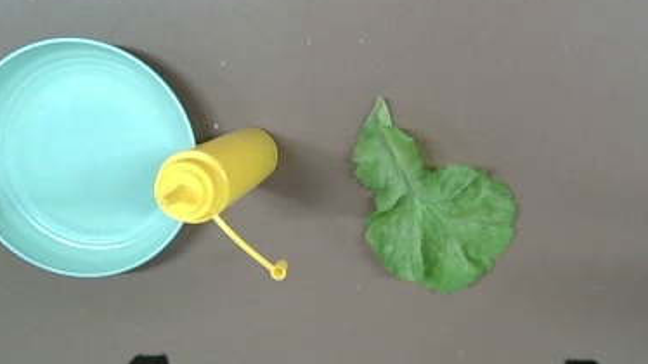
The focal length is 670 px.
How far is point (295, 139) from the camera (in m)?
0.562
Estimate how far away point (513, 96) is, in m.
0.550
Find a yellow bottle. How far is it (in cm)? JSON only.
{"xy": [198, 181], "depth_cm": 41.3}
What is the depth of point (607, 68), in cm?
54.4
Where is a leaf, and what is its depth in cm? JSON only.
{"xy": [440, 224], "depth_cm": 55.6}
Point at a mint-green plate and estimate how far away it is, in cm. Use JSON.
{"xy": [71, 127], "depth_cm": 56.0}
